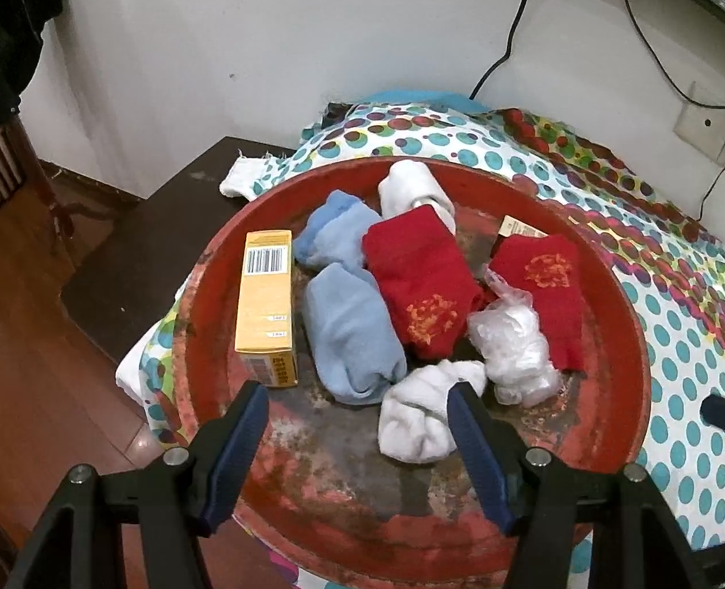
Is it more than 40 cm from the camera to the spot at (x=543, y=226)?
no
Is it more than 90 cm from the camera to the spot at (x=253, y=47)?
no
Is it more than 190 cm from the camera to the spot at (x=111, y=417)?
no
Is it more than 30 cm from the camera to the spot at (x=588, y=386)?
no
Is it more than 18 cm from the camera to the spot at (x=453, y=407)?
no
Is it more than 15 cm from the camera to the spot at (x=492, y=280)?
yes
